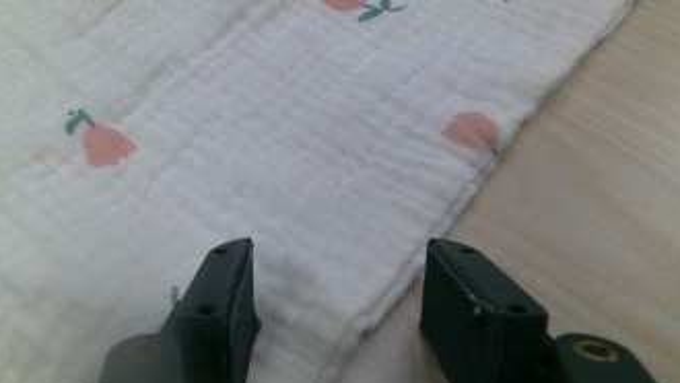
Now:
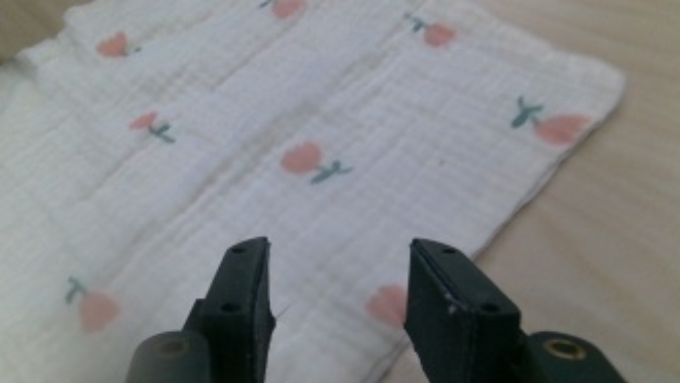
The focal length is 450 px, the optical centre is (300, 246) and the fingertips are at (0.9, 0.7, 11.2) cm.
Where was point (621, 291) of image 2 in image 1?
[653, 235]
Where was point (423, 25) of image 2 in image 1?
out of view
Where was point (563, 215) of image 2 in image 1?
[585, 145]
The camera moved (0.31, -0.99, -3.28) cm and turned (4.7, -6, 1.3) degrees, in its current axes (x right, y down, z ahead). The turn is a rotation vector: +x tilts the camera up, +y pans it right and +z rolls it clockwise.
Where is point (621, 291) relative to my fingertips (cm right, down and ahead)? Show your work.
In image 1: (653, 235)
Lens distortion: small
Corrected for the turn = (653, 235) rotated by (-4.7, 6, -1.3) degrees = (737, 263)
Shift in x = 737 - 621 = 116 px
Pixels from centre = 737 - 300 = 437 px
Depth = (focal length × move right - pixels from centre × move ahead) / shift = (450 × 0.31 - 437 × (-3.28)) / 116 = (139.5 - (-1433.36)) / 116 = 1572.86 / 116 = 13.6 cm
Right of the camera ≈ 9.9 cm
Down from the camera ≈ 1.4 cm
Offset = (right, down, depth) - fingertips = (9.9, 1.4, 13.6) - (0.9, 0.7, 11.2) = (9.0, 0.7, 2.4) cm
Between the fingers? no
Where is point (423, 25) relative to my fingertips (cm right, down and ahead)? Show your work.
In image 1: out of view, so can't triangulate
Depth ≈ 21.5 cm
Right of the camera = (x - centre x) × depth / focal length = (423 - 300) × 21.5 / 450 = 5.9 cm
Down from the camera = (y - centre y) × depth / focal length = (25 - 246) × 21.5 / 450 = -10.6 cm
Offset = (right, down, depth) - fingertips = (5.9, -10.6, 21.5) - (0.9, 0.7, 11.2) = (5.0, -11.3, 10.3) cm
Between the fingers? no
